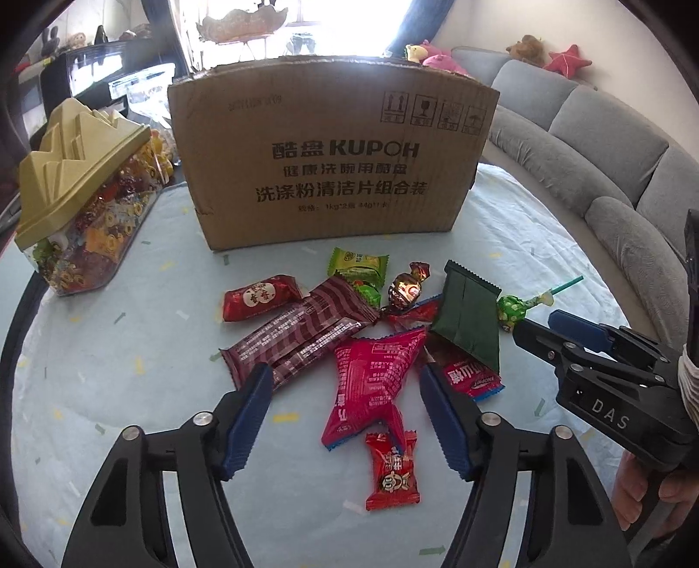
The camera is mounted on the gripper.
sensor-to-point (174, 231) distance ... 23.5 cm
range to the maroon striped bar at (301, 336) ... 15.3 cm
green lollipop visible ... yep
